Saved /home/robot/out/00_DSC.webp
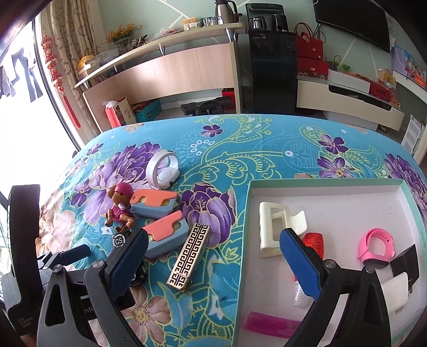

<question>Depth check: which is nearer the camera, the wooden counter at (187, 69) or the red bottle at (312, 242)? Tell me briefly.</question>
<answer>Looks like the red bottle.</answer>
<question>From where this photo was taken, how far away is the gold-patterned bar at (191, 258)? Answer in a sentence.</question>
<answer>It's roughly 0.157 meters from the lens.</answer>
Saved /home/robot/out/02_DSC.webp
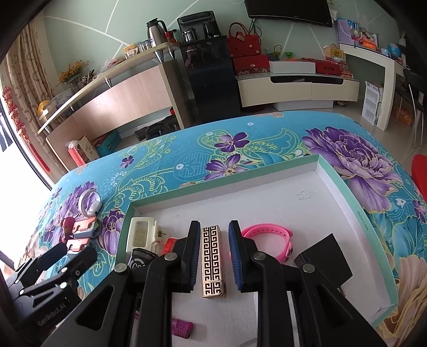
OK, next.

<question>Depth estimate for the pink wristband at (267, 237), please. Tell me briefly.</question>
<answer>Close to 0.170 meters.</answer>
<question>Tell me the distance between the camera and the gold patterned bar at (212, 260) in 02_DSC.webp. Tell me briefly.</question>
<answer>Estimated at 0.153 meters.</answer>
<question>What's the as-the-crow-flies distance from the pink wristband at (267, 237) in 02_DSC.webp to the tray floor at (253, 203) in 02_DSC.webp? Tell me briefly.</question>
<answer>0.052 meters or so.</answer>
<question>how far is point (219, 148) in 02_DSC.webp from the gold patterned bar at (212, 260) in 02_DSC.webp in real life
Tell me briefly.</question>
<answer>Roughly 0.210 meters.</answer>
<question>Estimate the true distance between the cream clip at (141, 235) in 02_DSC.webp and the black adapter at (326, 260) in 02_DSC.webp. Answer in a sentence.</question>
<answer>It comes to 0.204 meters.</answer>
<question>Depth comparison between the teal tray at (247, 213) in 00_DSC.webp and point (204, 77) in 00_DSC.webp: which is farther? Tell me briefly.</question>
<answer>Point (204, 77) in 00_DSC.webp, by depth.</answer>
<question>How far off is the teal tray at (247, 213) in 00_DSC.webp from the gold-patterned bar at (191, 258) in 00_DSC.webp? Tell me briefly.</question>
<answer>Somewhere around 0.075 meters.</answer>
